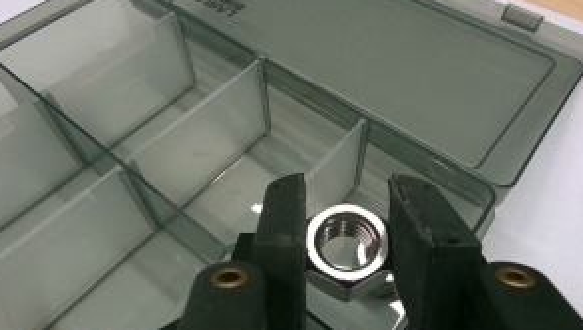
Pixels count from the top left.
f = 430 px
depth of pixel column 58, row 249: 0.134 m
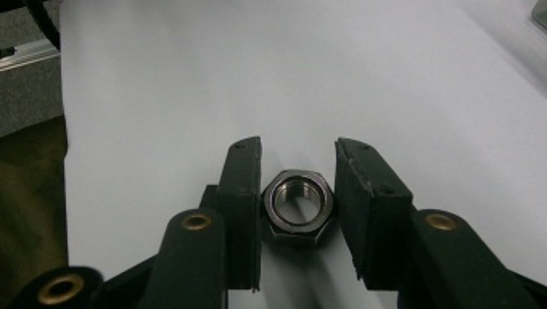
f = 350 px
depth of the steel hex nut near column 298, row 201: 0.098 m
